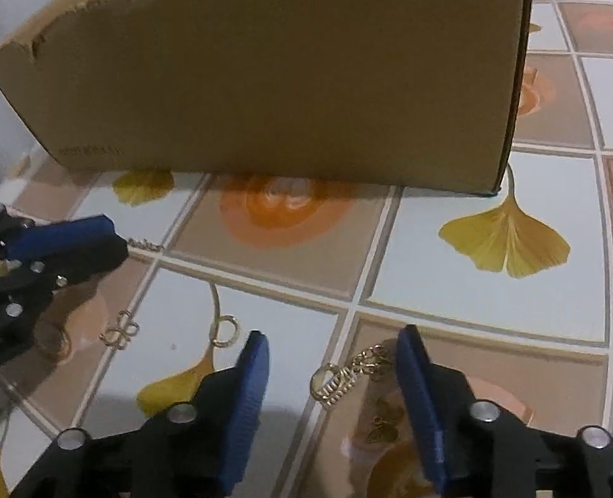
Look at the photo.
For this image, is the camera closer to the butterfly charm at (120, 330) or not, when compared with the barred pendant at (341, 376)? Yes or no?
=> no
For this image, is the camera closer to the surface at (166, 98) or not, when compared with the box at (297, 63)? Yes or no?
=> no
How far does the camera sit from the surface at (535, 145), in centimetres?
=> approximately 16.5 cm
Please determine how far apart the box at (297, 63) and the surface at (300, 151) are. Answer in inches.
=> approximately 1.9 in
